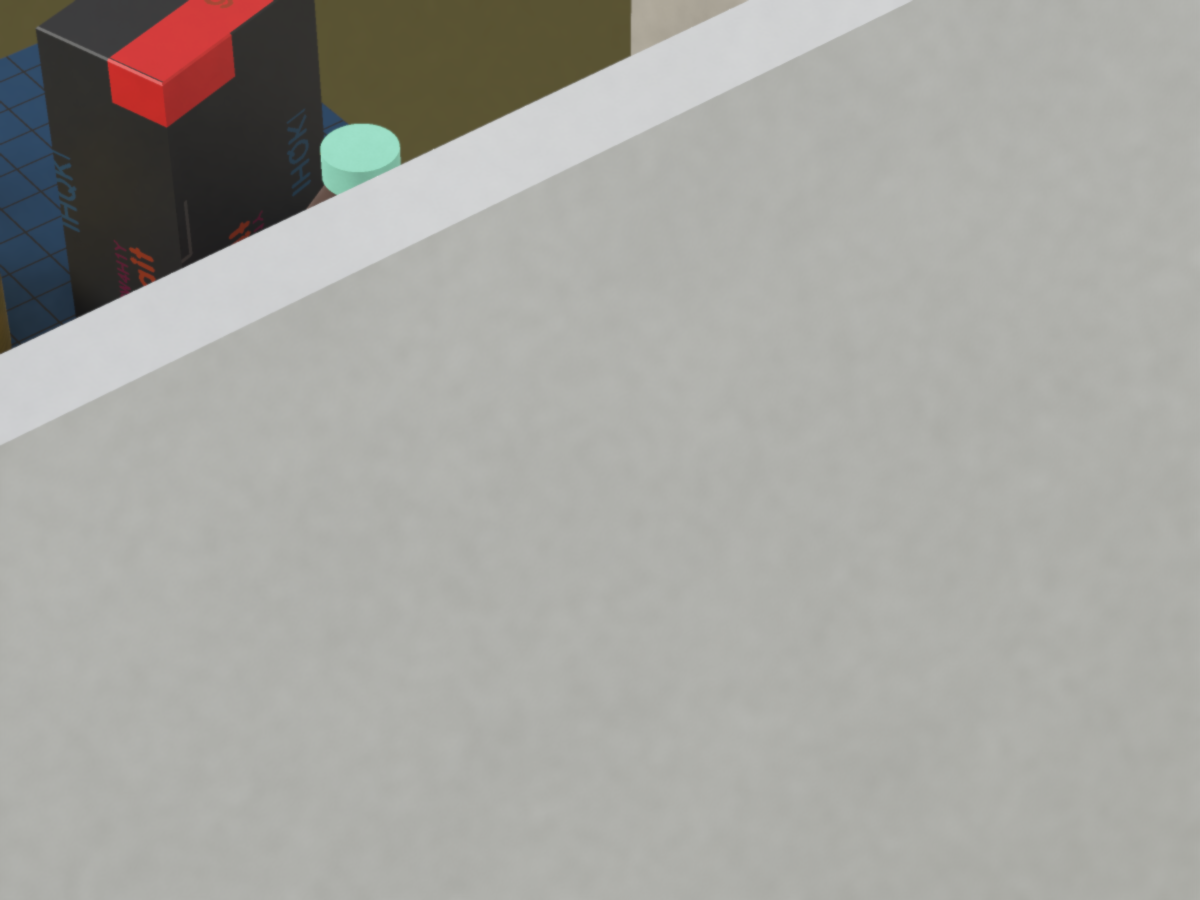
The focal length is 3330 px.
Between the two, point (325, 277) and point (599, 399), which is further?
point (599, 399)

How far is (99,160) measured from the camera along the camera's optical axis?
134.3 cm

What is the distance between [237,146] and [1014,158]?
68.9cm

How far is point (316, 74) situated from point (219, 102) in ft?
0.21

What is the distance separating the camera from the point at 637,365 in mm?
659

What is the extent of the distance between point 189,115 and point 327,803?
0.68m

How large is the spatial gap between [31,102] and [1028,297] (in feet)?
2.94

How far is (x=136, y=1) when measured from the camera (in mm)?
1330

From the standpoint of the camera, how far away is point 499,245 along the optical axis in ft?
2.01

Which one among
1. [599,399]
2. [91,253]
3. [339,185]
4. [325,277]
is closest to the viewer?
[325,277]

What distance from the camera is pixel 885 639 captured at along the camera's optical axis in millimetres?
780

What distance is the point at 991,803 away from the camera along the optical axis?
0.86 metres

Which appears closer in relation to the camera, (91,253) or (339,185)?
(339,185)

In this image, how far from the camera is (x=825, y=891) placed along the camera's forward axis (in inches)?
32.61

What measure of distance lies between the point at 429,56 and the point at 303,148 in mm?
1454

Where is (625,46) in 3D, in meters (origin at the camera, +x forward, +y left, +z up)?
(2.841, -0.022, 0.344)

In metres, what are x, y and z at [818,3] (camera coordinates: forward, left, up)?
(0.651, -0.043, 0.087)

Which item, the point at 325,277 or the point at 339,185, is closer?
the point at 325,277

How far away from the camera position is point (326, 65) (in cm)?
282.0

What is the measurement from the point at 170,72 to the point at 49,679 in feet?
2.38

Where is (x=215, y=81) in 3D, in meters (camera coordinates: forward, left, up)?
(1.318, 0.152, 0.146)

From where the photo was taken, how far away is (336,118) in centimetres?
154.0

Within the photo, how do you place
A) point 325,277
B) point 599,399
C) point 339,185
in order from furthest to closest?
point 339,185 > point 599,399 > point 325,277
